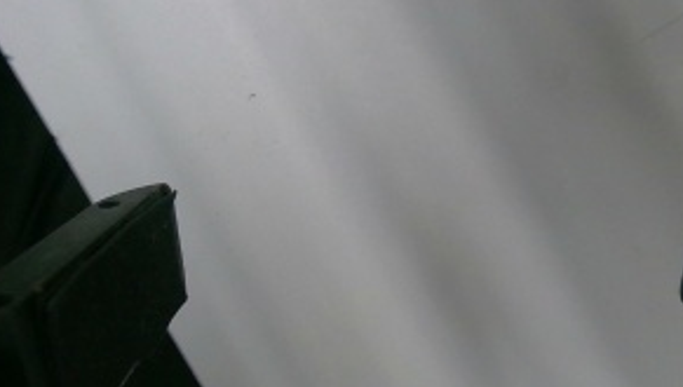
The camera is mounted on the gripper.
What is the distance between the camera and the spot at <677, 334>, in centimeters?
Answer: Roughly 18.5 cm.
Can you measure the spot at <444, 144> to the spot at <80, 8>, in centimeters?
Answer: approx 15.4 cm
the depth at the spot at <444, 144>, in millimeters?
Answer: Close to 194 mm.
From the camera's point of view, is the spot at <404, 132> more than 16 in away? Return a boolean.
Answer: false
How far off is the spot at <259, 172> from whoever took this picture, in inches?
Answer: The camera is 8.0 in from the spot at <259, 172>.
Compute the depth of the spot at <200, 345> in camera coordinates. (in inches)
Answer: That's 8.3 in.
